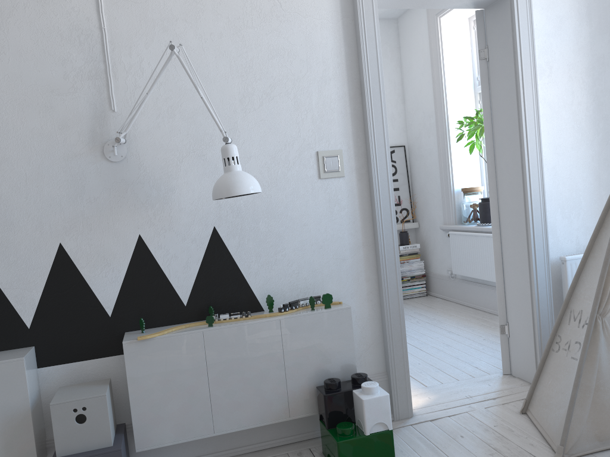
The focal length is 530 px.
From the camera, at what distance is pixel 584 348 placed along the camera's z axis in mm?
2092

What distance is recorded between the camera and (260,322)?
224 cm

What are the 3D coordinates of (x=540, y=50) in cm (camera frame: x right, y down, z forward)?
(123, -96, 277)

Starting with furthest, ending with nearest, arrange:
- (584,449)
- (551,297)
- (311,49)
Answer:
(551,297) > (311,49) > (584,449)

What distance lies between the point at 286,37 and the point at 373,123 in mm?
558

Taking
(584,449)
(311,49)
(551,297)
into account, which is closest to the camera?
(584,449)

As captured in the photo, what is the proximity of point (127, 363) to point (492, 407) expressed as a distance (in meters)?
1.75

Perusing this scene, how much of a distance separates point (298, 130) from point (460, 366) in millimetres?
1821

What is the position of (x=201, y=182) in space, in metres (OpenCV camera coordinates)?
(-0.46, -0.22, 2.33)

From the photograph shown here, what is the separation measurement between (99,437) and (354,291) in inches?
49.3

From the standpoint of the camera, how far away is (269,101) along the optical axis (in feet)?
7.87

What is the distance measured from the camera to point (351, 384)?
2.29 m

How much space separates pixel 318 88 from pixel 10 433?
191 centimetres

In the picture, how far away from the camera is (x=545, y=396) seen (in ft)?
7.91

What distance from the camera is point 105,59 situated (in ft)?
7.23

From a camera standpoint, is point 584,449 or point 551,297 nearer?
point 584,449

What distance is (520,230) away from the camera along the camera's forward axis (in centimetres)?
280

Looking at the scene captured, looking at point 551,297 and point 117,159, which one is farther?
point 551,297

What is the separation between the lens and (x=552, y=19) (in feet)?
9.14

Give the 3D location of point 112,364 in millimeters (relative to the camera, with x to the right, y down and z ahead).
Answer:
(-820, 563, 2255)

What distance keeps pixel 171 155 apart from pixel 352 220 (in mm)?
887

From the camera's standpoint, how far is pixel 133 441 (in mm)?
2267

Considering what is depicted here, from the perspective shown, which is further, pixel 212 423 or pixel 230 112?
pixel 230 112
